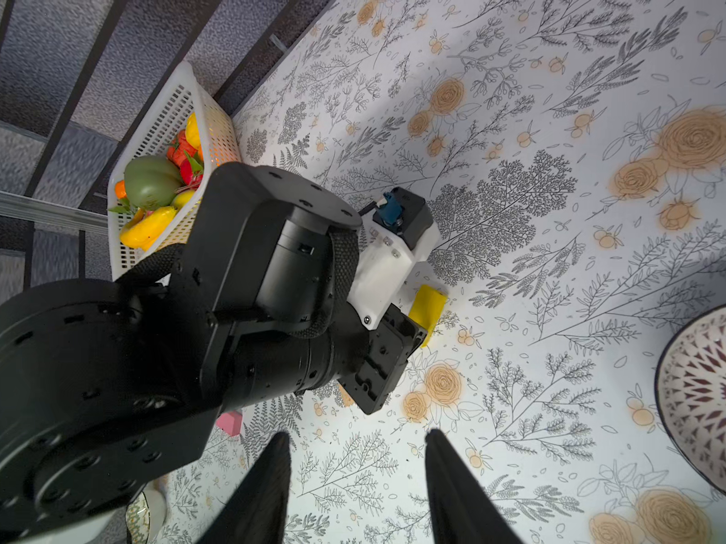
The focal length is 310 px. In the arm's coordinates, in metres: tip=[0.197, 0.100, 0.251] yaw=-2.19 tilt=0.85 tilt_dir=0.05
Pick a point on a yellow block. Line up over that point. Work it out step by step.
Yellow block: at (427, 308)
Going straight down, the gripper lands at: (501, 369)
Offset right in the picture ≈ -0.065 m
Offset up in the picture ≈ 0.055 m
Picture right, in the arm's axes = (cos(yaw), sin(yaw)) = (cos(-2.19), sin(-2.19)) = (-0.580, -0.814)
Picture up, in the arm's axes = (-sin(yaw), cos(yaw)) = (0.814, -0.580)
Move = offset right × picture right + offset up × picture up = -0.065 × (-0.580, -0.814) + 0.055 × (0.814, -0.580) = (0.082, 0.021) m
Target = tip + move = (0.197, 0.100) + (0.082, 0.021) = (0.279, 0.121) m
Length of the move = √(0.082² + 0.021²) = 0.085 m
Lined up already (within 0.02 m)? 0.085 ≥ 0.02, so no
